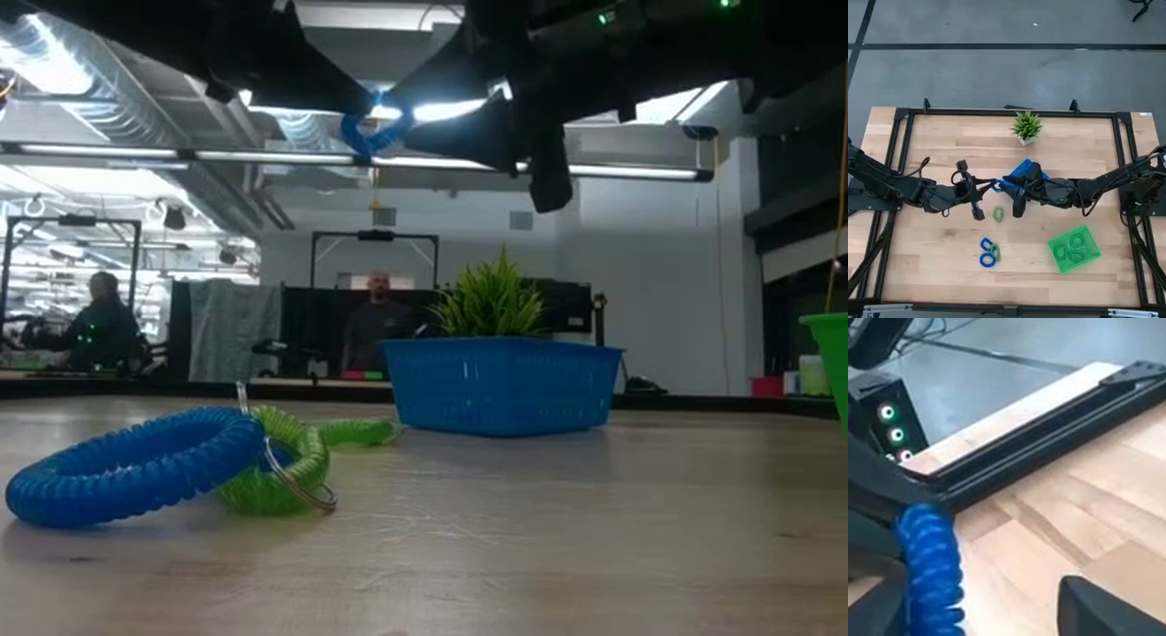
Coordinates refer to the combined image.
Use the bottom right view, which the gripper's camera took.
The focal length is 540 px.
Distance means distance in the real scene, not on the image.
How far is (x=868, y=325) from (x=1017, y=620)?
24.7cm

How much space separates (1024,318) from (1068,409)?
384.3 centimetres

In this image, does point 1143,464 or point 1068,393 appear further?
point 1068,393

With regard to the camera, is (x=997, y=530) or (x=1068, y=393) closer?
(x=997, y=530)

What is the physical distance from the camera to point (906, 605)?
10.3cm

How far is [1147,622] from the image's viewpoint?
0.086m

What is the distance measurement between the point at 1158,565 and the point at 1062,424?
0.856ft

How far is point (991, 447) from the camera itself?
595mm

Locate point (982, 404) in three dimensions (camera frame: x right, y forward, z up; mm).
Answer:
(-137, 2883, 377)

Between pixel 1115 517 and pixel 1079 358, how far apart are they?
2.790 metres

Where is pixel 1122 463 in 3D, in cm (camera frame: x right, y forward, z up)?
(10.5, 52.3, 1.2)

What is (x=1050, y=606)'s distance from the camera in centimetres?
38.0

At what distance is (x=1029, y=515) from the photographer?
0.490m

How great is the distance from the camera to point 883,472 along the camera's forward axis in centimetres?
12.6

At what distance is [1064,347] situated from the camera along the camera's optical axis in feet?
11.144

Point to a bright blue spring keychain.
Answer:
[929,623]

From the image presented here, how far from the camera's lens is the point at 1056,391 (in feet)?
2.373

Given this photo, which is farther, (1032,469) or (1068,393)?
(1068,393)
